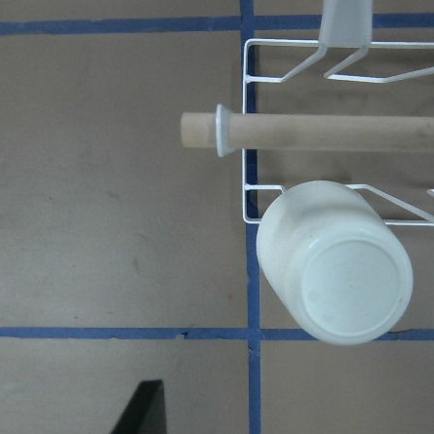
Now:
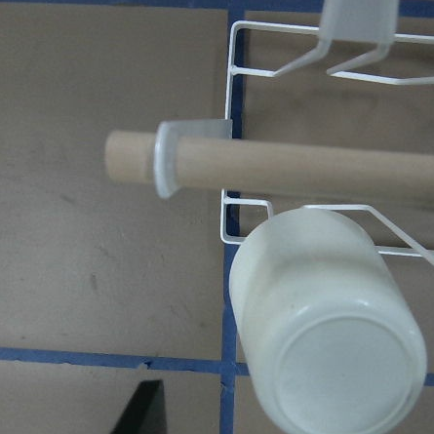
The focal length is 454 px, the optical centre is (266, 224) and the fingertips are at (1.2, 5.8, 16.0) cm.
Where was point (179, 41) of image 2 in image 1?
[202, 58]
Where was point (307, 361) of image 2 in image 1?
[324, 276]
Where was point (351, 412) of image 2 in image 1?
[359, 314]
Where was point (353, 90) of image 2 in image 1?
[346, 90]
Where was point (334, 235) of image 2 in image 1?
[338, 193]
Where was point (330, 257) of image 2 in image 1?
[336, 206]
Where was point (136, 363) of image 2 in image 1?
[174, 334]
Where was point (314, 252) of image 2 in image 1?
[324, 204]
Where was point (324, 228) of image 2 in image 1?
[330, 190]
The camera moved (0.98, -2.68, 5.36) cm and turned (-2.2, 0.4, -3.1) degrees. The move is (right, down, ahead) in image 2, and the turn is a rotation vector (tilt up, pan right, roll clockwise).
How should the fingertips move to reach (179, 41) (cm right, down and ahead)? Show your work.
Same point in image 1: (202, 58)
Lens distortion: small
Corrected for the turn = (202, 58) rotated by (2.2, -0.4, 3.1) degrees = (207, 34)
Disparity in x = 207 - 179 = 28 px
Pixels from centre = 207 - 266 = -59 px
Depth = (focal length · move right - pixels from centre · move ahead) / disparity = (454 · 0.98 - (-59) · 5.36) / 28 = (444.92 - (-316.24)) / 28 = 761.16 / 28 = 27.2 cm
Right of the camera = (x - centre x) · depth / focal length = (179 - 266) · 27.2 / 454 = -5.2 cm
Down from the camera = (y - centre y) · depth / focal length = (41 - 224) · 27.2 / 454 = -11.0 cm
Offset = (right, down, depth) - fingertips = (-5.2, -11.0, 27.2) - (1.2, 5.8, 16.0) = (-6.4, -16.8, 11.2) cm
If I closed now, would that point be between the fingertips? no
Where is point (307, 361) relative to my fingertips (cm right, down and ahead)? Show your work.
Same point in image 1: (324, 276)
Lens distortion: small
Corrected for the turn = (324, 276) rotated by (2.2, -0.4, 3.1) degrees = (318, 261)
Disparity in y = 261 - 361 = -100 px
Pixels from centre = 261 - 224 = 37 px
Depth = (focal length · move down - pixels from centre · move ahead) / disparity = (454 · (-2.68) - 37 · 5.36) / (-100) = (-1216.72 - 198.32) / (-100) = -1415.04 / (-100) = 14.2 cm
Right of the camera = (x - centre x) · depth / focal length = (307 - 266) · 14.2 / 454 = 1.3 cm
Down from the camera = (y - centre y) · depth / focal length = (361 - 224) · 14.2 / 454 = 4.3 cm
Offset = (right, down, depth) - fingertips = (1.3, 4.3, 14.2) - (1.2, 5.8, 16.0) = (0.1, -1.5, -1.8) cm
If I closed now, would that point be between the fingertips? maybe
